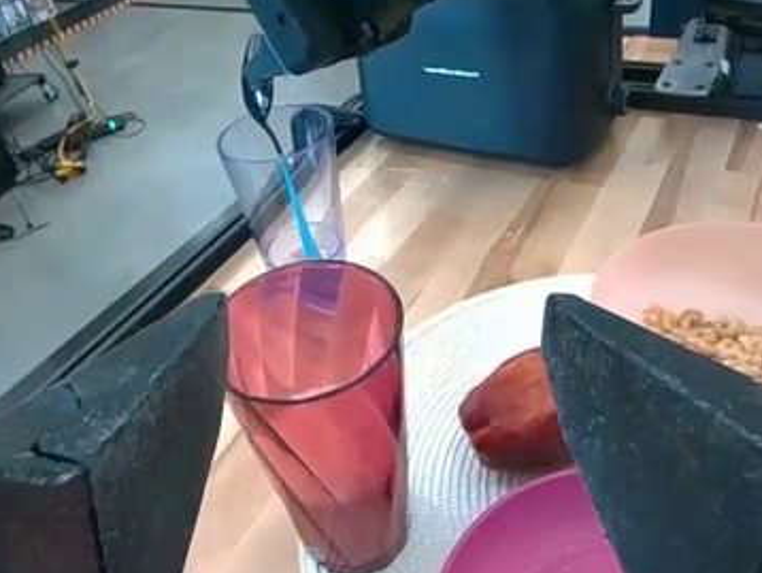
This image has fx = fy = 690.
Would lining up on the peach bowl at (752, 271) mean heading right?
yes
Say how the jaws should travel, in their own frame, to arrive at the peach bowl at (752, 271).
right by 10.5 inches / down by 5.4 inches / forward by 12.1 inches
